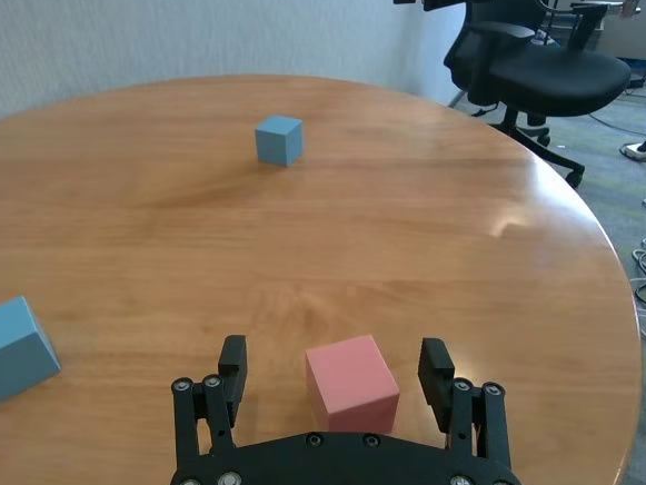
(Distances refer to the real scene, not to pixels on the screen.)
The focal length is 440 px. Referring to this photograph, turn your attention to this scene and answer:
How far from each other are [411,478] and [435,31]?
192.2 cm

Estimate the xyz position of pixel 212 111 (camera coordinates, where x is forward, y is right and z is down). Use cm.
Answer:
(46.7, -11.9, -14.1)

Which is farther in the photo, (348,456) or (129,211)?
(129,211)

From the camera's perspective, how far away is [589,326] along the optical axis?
235 millimetres

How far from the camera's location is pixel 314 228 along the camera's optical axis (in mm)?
303

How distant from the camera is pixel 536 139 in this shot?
2.009m

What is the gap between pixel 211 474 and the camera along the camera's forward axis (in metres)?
0.097

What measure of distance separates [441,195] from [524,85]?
134.6 cm

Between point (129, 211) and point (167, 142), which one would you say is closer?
point (129, 211)

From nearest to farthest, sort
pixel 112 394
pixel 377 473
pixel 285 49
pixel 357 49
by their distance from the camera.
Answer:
pixel 377 473 → pixel 112 394 → pixel 285 49 → pixel 357 49

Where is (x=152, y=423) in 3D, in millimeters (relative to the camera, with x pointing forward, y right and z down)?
(190, -75, 80)

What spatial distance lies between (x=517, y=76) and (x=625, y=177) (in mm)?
742

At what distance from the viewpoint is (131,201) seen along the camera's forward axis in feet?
1.082

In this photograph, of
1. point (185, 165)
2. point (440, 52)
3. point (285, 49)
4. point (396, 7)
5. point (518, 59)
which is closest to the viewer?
point (185, 165)

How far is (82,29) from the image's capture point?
20.12 inches

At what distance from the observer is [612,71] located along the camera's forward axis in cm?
153.0

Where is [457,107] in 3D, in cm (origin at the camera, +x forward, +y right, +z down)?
(237.5, 72.5, -73.0)

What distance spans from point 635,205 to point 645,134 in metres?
0.718

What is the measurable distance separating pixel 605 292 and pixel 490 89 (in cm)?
147.0

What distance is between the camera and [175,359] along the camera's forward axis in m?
0.217

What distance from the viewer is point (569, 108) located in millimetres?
1418

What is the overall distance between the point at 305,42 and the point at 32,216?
2.562 feet

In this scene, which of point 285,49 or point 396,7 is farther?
point 396,7
